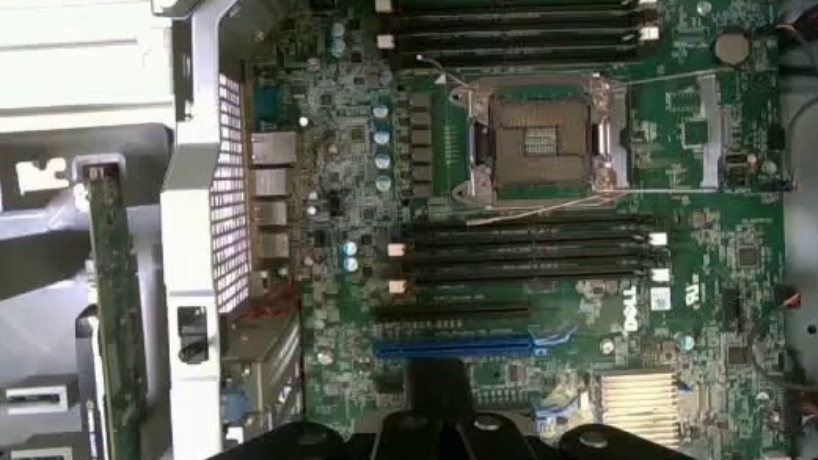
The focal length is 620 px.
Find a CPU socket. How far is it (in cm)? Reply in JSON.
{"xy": [544, 132], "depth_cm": 35.8}
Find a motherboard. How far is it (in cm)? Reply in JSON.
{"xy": [523, 181], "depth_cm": 35.7}
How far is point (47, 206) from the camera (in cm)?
37.1
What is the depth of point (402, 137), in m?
0.36
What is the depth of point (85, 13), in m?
0.38
